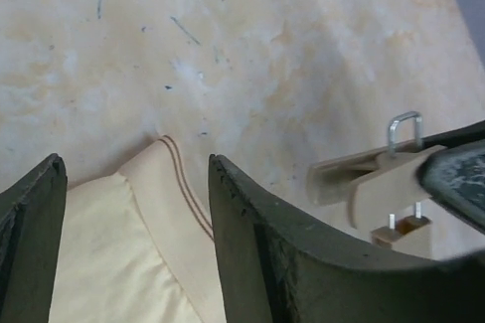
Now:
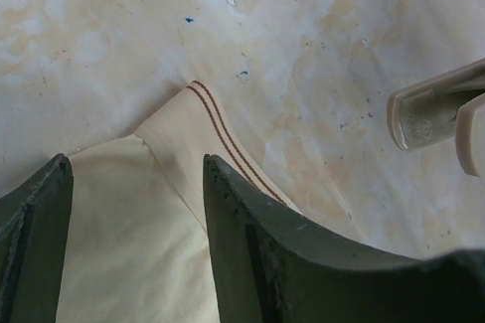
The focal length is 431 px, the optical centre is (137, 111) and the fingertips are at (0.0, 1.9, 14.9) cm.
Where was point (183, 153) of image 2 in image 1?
[152, 190]
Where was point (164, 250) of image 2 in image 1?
[125, 265]
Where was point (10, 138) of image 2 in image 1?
[24, 165]
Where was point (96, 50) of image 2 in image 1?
[96, 103]
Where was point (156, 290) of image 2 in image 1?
[116, 295]
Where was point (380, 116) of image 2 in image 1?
[301, 179]
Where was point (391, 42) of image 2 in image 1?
[316, 121]
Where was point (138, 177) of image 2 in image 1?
[117, 206]
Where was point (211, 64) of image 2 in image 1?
[179, 123]
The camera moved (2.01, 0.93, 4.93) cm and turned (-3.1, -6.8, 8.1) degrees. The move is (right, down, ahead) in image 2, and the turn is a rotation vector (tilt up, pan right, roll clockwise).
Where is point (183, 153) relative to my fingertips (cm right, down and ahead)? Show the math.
Same point in image 1: (152, 190)
Lens distortion: small
Without the rotation = (152, 190) rotated by (3.1, 6.8, -8.1) degrees = (213, 160)
Shift in x = 213 - 183 = 30 px
Pixels from centre = 213 - 137 = 76 px
Depth = (focal length · move right - pixels from centre · move ahead) / shift = (431 · 2.01 - 76 · 4.93) / 30 = (866.31 - 374.68) / 30 = 491.63 / 30 = 16.4 cm
Right of the camera = (x - centre x) · depth / focal length = (183 - 137) · 16.4 / 431 = 1.8 cm
Down from the camera = (y - centre y) · depth / focal length = (153 - 111) · 16.4 / 431 = 1.6 cm
From the fingertips = (right, down, depth) - fingertips = (1.8, 1.6, 16.4) - (0.0, 1.9, 14.9) = (1.8, -0.3, 1.5) cm
Between the fingers? maybe
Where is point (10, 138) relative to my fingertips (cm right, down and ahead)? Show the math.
Same point in image 1: (24, 165)
Lens distortion: small
Without the rotation = (24, 165) rotated by (3.1, 6.8, -8.1) degrees = (84, 152)
Shift in x = 84 - 10 = 74 px
Pixels from centre = 84 - 137 = -53 px
Depth = (focal length · move right - pixels from centre · move ahead) / shift = (431 · 2.01 - (-53) · 4.93) / 74 = (866.31 - (-261.29)) / 74 = 1127.6 / 74 = 15.2 cm
Right of the camera = (x - centre x) · depth / focal length = (10 - 137) · 15.2 / 431 = -4.5 cm
Down from the camera = (y - centre y) · depth / focal length = (138 - 111) · 15.2 / 431 = 1.0 cm
From the fingertips = (right, down, depth) - fingertips = (-4.5, 1.0, 15.2) - (0.0, 1.9, 14.9) = (-4.5, -0.9, 0.3) cm
Between the fingers? maybe
